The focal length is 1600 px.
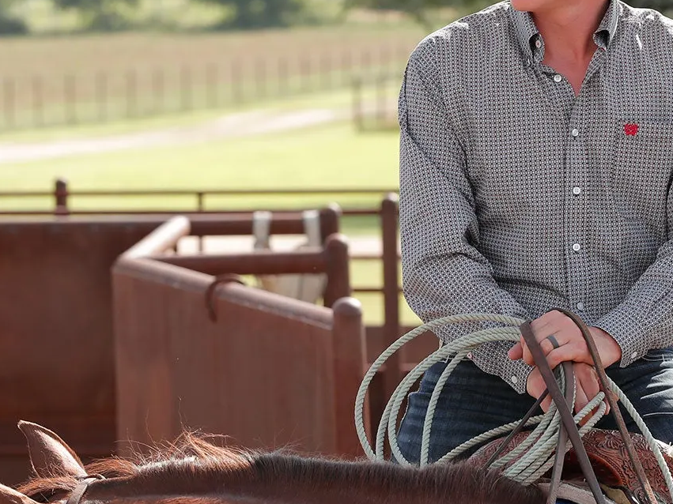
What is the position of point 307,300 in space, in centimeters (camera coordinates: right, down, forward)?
(-17, 29, 951)

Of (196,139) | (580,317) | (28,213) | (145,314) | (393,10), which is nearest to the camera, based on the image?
(580,317)

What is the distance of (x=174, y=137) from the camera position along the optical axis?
4848 centimetres

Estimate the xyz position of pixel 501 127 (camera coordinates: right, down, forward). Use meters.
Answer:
(0.28, -0.21, 2.72)

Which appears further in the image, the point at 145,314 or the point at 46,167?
the point at 46,167

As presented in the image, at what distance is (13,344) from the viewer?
21.8 feet

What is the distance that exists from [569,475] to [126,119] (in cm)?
5601

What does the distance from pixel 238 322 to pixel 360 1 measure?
28.1m

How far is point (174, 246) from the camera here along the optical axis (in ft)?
20.8

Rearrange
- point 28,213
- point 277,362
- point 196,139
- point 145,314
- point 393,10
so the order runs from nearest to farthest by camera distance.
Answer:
point 277,362, point 145,314, point 28,213, point 393,10, point 196,139

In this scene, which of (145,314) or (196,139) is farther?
(196,139)

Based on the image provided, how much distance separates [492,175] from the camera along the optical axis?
273 centimetres

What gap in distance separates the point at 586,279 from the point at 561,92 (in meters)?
0.32

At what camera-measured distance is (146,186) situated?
1214 inches

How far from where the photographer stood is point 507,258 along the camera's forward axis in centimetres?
276

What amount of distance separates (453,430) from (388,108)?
52.7 m

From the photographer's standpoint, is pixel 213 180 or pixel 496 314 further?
pixel 213 180

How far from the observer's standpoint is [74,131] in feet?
169

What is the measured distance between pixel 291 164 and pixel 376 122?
1354 centimetres

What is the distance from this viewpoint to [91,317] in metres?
6.70

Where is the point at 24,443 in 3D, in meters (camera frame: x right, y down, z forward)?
(-1.57, 0.97, 8.01)

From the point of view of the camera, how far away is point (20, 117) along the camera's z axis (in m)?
56.5

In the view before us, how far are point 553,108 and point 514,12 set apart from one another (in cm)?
20
